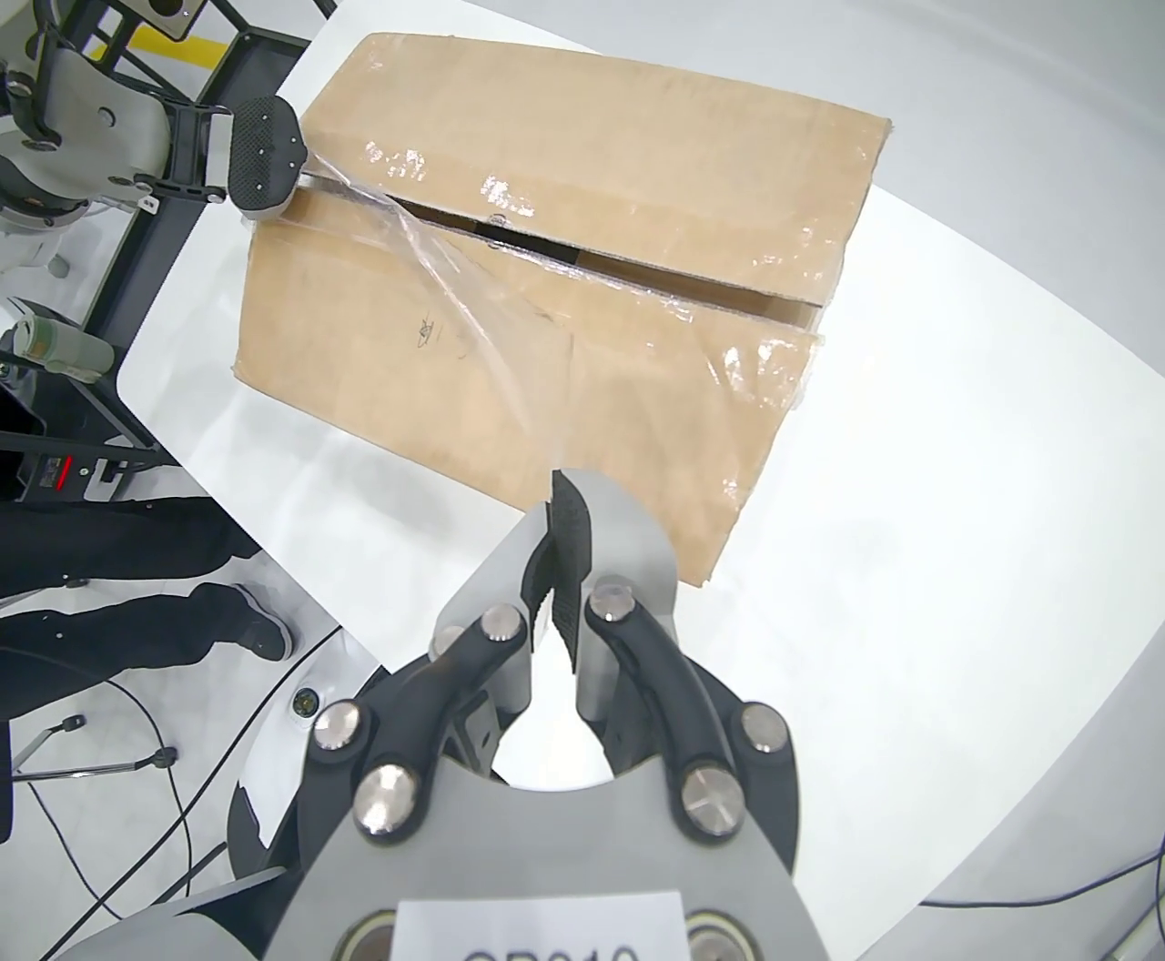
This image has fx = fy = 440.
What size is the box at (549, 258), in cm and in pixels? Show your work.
Physical span ≈ 24.6 cm
Edge pixels: (457, 480), (632, 62)
Apparent span = sqrt((632 - 457)^2 + (480 - 62)^2) = 453 px
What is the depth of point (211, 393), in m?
0.470
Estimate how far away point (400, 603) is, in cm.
41.2
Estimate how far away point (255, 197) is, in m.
0.232
